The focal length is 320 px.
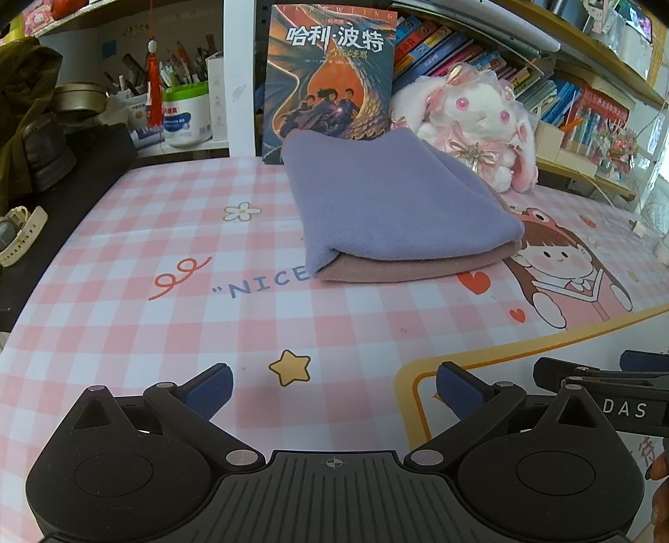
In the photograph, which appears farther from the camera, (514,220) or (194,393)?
(514,220)

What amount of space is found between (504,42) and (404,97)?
218 millimetres

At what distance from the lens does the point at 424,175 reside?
0.910 ft

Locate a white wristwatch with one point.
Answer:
[16, 234]

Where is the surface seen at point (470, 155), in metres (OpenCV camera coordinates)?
(0.179, -0.156, 0.373)

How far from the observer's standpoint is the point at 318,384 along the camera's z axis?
0.579 feet

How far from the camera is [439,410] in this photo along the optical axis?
0.548ft

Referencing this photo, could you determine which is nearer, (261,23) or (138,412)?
(138,412)

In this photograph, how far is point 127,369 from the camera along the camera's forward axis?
0.17 metres

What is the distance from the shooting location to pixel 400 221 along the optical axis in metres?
0.23

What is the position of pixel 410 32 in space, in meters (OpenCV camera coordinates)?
(0.117, -0.377, 0.381)

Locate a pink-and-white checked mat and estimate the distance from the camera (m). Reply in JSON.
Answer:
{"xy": [124, 260], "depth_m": 0.243}

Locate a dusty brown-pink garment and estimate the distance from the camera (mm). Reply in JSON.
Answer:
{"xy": [419, 266], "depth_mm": 237}

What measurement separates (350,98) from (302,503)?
0.40 meters

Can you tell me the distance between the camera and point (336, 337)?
0.20 m

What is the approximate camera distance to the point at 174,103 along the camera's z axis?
39.4 cm

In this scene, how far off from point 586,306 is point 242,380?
0.32 m

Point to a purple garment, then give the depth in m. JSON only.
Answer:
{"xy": [398, 196], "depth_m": 0.250}

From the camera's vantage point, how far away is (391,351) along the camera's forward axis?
0.20 meters

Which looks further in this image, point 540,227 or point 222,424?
point 540,227

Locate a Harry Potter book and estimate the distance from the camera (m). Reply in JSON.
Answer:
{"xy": [331, 78], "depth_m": 0.338}

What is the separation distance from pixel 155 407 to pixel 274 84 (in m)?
0.39
